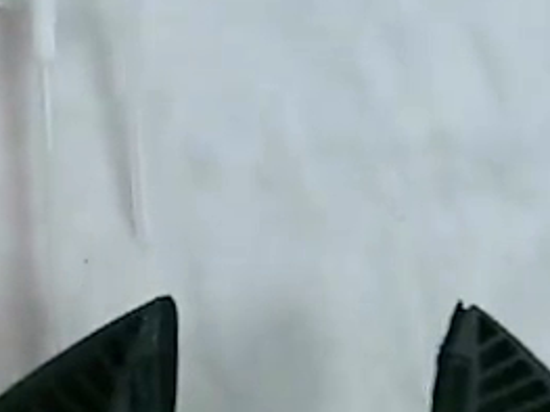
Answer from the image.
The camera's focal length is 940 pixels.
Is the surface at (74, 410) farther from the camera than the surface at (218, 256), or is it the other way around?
surface at (218, 256)

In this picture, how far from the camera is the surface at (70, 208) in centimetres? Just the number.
20.1

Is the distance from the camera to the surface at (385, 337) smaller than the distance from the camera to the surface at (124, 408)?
no

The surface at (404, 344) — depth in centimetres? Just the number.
20.1

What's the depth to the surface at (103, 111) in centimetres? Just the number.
21.0

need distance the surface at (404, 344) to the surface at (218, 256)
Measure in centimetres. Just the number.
4.4

